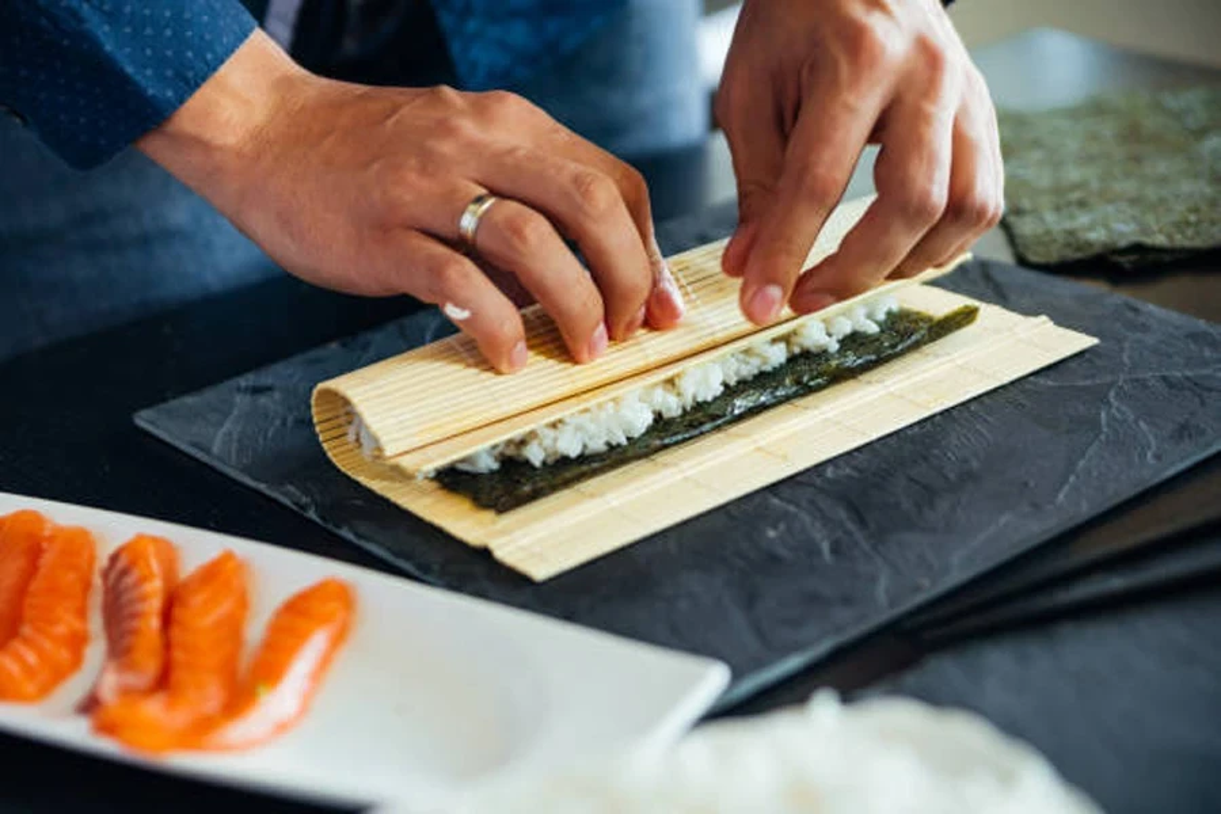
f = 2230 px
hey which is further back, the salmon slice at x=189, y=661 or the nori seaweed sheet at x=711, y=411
The nori seaweed sheet.
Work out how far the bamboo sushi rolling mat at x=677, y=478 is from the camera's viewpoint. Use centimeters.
64.6 centimeters.
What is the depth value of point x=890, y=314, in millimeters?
738 millimeters.
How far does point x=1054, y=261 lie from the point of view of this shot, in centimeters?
79.8 centimeters.
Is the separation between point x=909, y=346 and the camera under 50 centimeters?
No.
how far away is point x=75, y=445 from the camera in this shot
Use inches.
28.2 inches.
